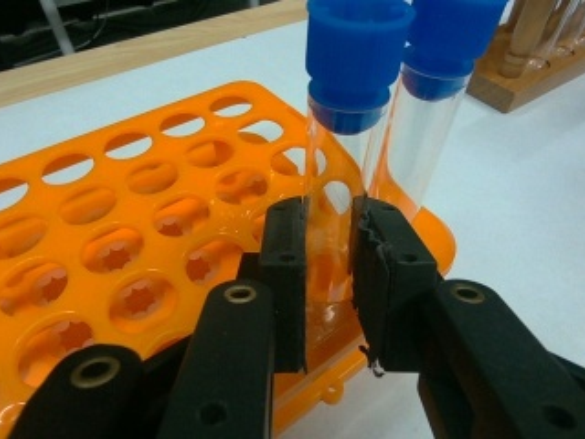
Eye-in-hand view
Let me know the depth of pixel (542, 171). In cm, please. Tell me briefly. The camera is separated from pixel (542, 171) by 21.4 cm.
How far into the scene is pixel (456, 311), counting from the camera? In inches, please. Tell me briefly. Along the camera's viewing axis, pixel (456, 311) is 2.6 in out.
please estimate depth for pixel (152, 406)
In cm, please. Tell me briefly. Seen from the camera, pixel (152, 406) lies at a depth of 6.2 cm.
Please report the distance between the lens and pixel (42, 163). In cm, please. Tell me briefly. The z-distance from the camera to pixel (42, 163) is 14.1 cm.
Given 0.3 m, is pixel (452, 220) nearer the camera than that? Yes.
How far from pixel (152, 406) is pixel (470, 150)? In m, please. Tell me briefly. The distance of pixel (470, 150) from pixel (152, 406) is about 0.215 m.
